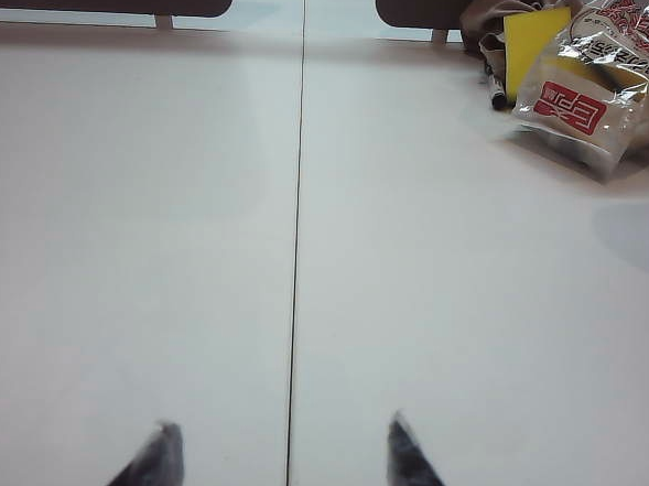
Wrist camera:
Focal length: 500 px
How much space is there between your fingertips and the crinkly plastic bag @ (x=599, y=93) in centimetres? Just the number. 43.8
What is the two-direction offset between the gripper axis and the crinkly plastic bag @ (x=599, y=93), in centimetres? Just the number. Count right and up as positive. [22.9, -4.4]
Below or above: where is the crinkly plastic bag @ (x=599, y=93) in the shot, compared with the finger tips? above
